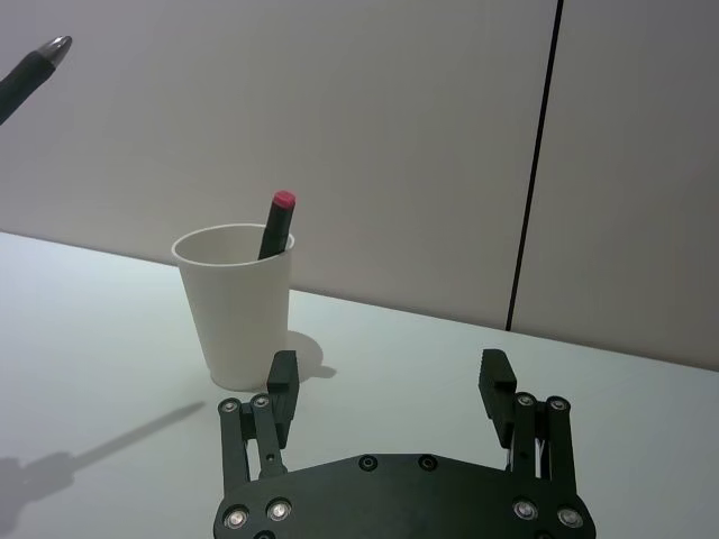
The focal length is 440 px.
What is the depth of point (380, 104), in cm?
39.7
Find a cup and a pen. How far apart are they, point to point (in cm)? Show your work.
Cup: at (238, 292), depth: about 29.5 cm
Pen: at (275, 235), depth: about 29.5 cm
Gap across the image: about 4.6 cm
Depth gap = 29.5 - 29.5 = 0.0 cm
Total distance = sqrt(gap across the image^2 + depth gap^2) = sqrt(4.6^2 + 0.0^2) = 4.6 cm
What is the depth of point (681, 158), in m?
0.331
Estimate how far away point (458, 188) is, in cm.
40.1
